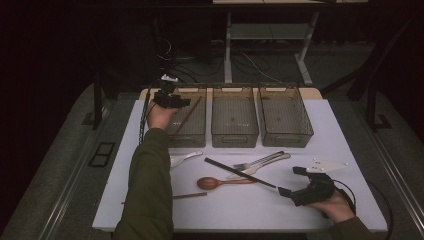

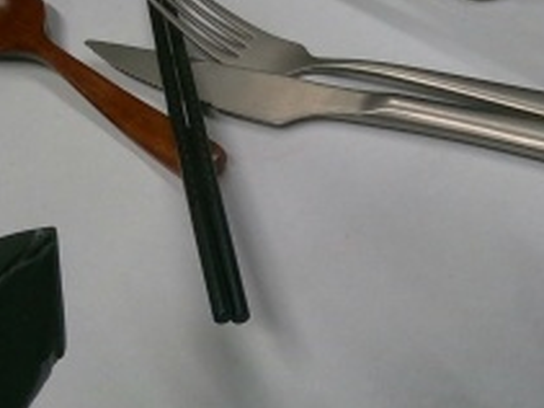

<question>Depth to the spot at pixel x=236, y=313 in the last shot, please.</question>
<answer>12.6 centimetres</answer>
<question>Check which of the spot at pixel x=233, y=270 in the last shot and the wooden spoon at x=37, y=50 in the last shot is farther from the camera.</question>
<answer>the wooden spoon at x=37, y=50 in the last shot</answer>
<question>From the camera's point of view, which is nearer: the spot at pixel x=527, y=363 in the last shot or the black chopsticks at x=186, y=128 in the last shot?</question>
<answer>the spot at pixel x=527, y=363 in the last shot</answer>
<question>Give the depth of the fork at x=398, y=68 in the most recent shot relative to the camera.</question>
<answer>18.7 centimetres</answer>
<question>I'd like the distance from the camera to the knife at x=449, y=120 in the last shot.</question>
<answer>16.7 centimetres</answer>
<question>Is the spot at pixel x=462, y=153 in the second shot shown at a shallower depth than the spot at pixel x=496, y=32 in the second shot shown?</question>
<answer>yes</answer>
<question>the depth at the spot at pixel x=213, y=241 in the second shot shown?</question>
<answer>14.1 centimetres</answer>
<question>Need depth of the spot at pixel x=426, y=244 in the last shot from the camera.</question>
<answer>14.8 centimetres</answer>
